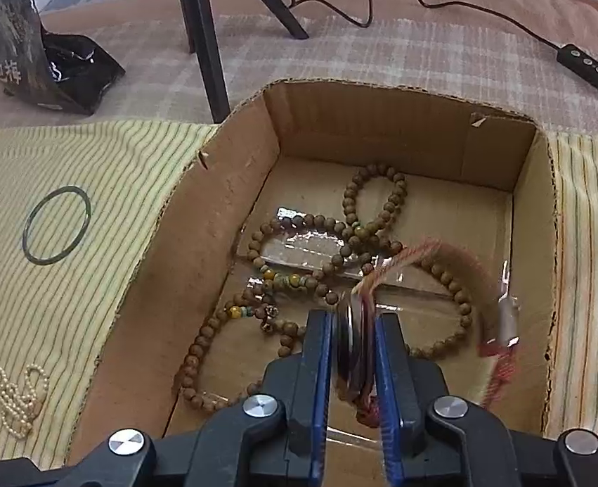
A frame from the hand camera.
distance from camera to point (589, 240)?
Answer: Approximately 8.3 in
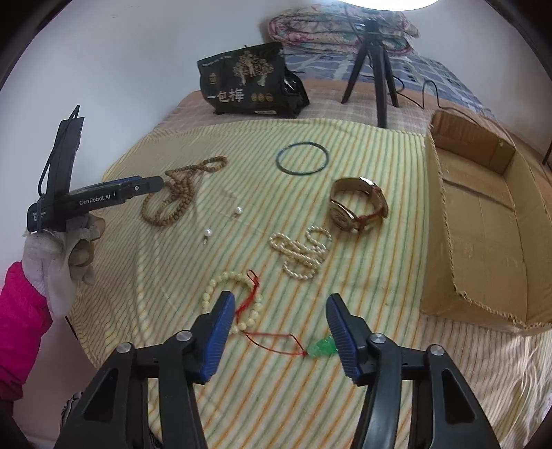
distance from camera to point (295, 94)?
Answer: Approximately 12.3 in
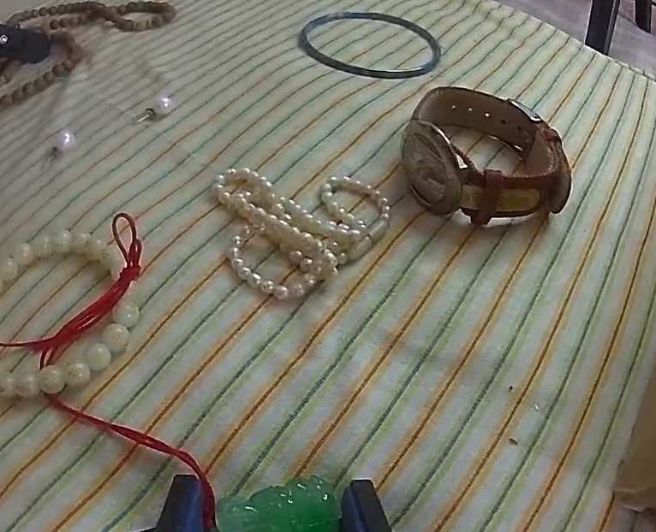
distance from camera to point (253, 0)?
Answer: Approximately 11.4 in
